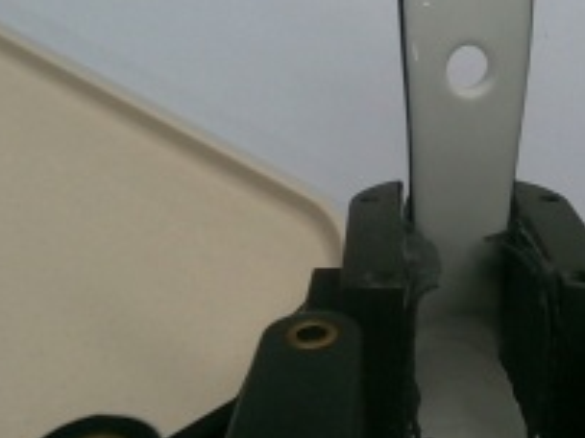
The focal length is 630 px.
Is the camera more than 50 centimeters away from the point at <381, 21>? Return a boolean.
False
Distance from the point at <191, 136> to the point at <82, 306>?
Around 8.1 centimeters.
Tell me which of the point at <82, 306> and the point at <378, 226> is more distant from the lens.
The point at <82, 306> is further.
